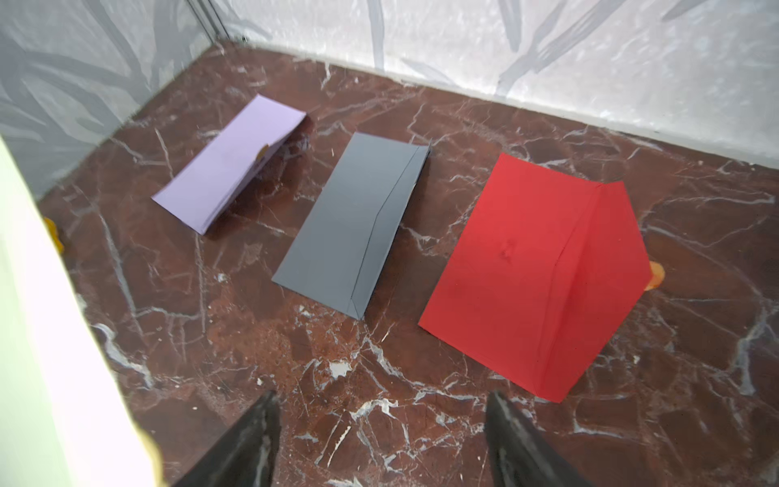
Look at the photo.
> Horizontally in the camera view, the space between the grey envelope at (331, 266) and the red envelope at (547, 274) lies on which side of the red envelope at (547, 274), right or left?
left
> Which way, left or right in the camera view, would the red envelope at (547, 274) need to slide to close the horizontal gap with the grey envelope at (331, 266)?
left
